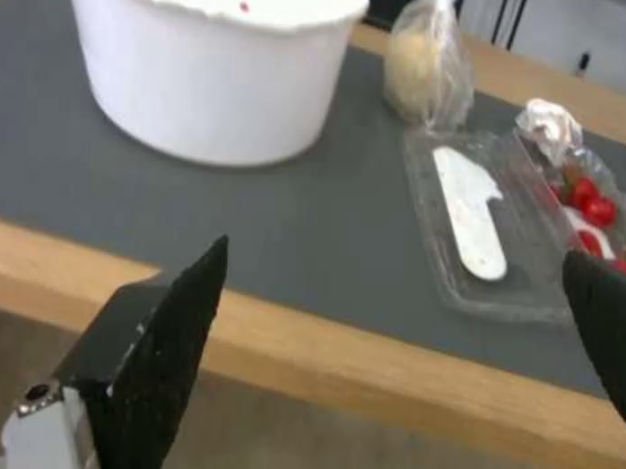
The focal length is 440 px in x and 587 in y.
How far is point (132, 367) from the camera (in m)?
0.079
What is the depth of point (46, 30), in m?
0.357
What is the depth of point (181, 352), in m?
0.098
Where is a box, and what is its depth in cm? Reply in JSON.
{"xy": [504, 218], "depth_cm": 36.8}
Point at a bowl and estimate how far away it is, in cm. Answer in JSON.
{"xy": [209, 66], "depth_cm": 25.7}
